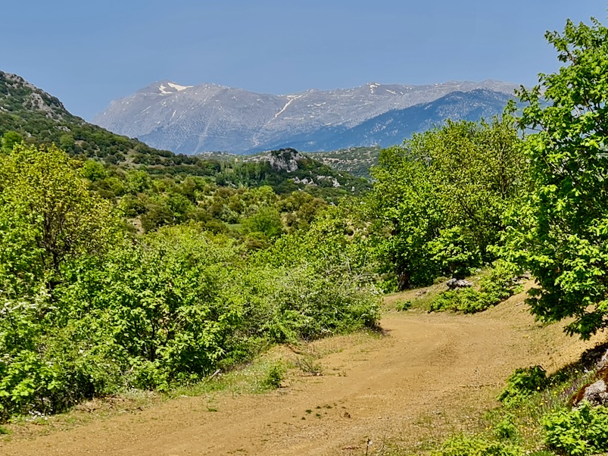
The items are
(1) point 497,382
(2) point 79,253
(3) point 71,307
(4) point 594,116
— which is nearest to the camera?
(4) point 594,116

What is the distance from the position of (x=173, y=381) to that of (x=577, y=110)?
16420 millimetres

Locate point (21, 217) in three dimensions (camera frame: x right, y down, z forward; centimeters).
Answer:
(-1214, -42, 2357)

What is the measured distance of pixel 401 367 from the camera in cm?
2140

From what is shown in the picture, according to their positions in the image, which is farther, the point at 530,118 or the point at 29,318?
the point at 29,318

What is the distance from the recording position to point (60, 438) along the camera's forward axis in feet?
45.8

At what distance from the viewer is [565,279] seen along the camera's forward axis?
1269cm

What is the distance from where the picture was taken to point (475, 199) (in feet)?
130

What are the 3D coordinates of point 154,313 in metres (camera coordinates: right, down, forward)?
(-5.76, 3.35, 20.58)

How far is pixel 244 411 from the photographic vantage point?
16.6m

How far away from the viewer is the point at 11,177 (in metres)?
28.1

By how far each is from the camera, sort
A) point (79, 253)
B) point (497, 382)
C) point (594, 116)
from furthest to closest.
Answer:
point (79, 253) → point (497, 382) → point (594, 116)

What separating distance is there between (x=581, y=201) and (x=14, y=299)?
1818 cm

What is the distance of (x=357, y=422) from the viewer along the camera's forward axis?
48.8 ft

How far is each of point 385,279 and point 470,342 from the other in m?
21.8

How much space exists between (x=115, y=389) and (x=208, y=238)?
15078 mm

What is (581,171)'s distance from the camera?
13658 millimetres

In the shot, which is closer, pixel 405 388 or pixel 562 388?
pixel 562 388

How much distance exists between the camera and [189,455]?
41.3ft

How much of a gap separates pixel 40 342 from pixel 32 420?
3525 millimetres

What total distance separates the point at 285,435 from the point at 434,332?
15779mm

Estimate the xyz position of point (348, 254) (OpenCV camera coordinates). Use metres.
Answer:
(3.38, 1.96, 38.16)

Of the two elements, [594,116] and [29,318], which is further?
[29,318]
